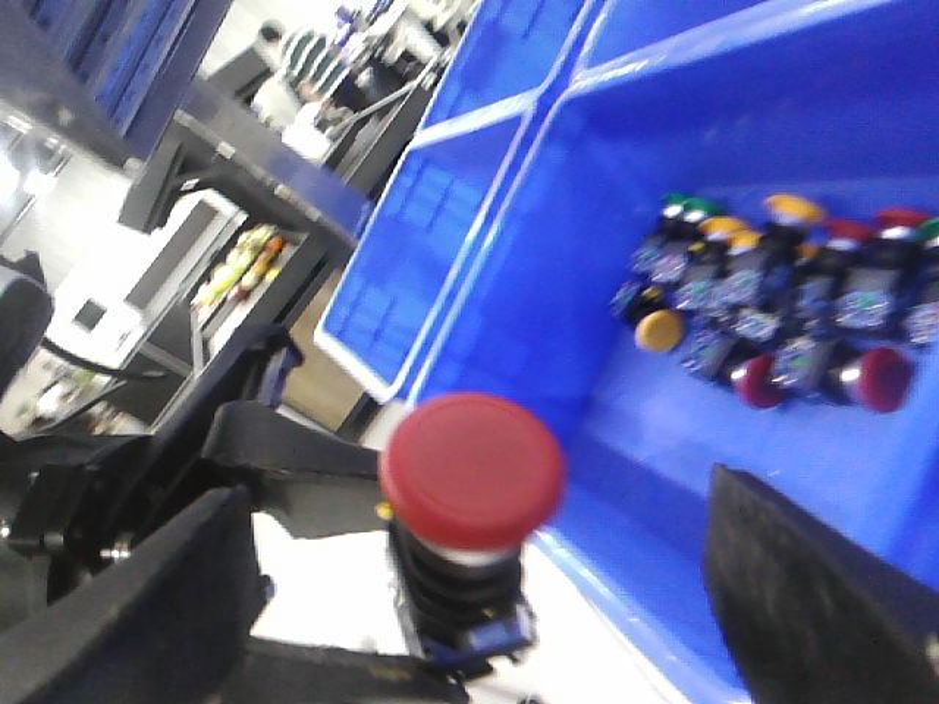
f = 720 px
1. Is the red button at (471, 468) slimmer than 1.8 cm?
A. Yes
B. No
B. No
2. Against the crate at (810, 99), is the red button at (471, 468) farther from or nearer to the camera? Select farther or closer.
A. closer
B. farther
A. closer
3. Considering only the image's vertical axis, to reach the red button at (471, 468), which way does the yellow button at (660, 330) need to move?
A. down
B. up
A. down
4. Quick check: is the yellow button at (660, 330) less than 9 cm wide?
A. Yes
B. No
A. Yes
5. Direction in the image for moving the crate at (810, 99) to the yellow button at (660, 330)? Select up or down.
A. down
B. up
A. down
6. to bring the yellow button at (660, 330) to the red button at (471, 468), closer to camera or farther from camera?
A. closer
B. farther
A. closer
7. To get the yellow button at (660, 330) over to the crate at (810, 99), would it have to go right or left in the image?
A. right
B. left
A. right
